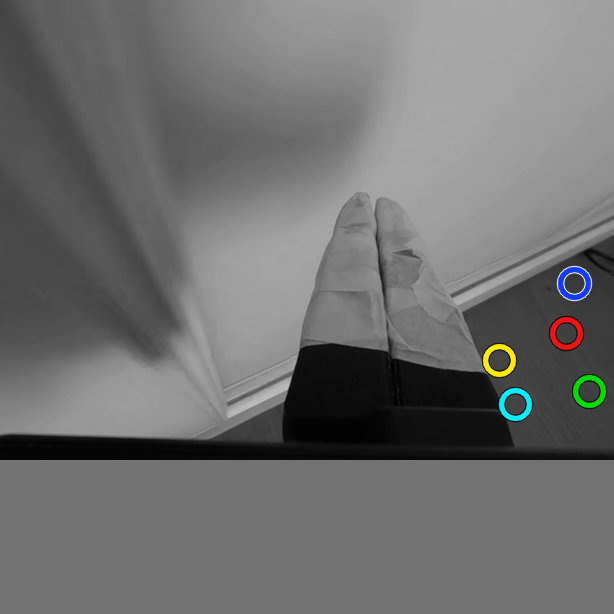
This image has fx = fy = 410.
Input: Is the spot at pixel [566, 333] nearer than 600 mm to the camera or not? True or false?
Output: false
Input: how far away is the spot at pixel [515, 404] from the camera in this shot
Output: roughly 783 mm
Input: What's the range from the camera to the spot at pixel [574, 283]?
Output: roughly 887 mm
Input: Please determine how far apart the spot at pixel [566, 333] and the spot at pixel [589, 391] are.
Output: roughly 120 mm
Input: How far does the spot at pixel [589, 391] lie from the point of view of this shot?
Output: roughly 805 mm
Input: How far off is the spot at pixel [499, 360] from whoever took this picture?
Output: roughly 821 mm
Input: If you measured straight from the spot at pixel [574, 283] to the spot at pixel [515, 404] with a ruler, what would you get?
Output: roughly 311 mm
